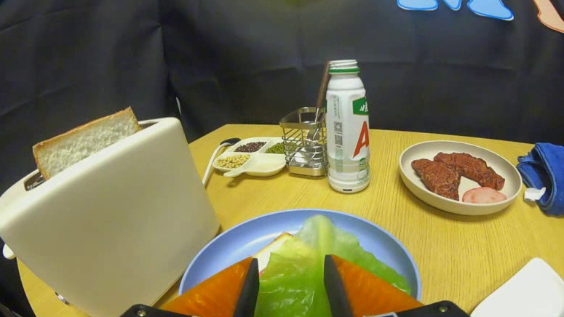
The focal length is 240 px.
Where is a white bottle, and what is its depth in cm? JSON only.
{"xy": [347, 107], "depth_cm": 28.4}
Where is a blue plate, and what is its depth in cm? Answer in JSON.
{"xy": [247, 238], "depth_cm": 24.5}
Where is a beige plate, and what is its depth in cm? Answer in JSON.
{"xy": [428, 148], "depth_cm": 39.0}
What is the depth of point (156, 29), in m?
0.65
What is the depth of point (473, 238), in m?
0.20
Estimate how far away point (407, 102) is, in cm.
54.6
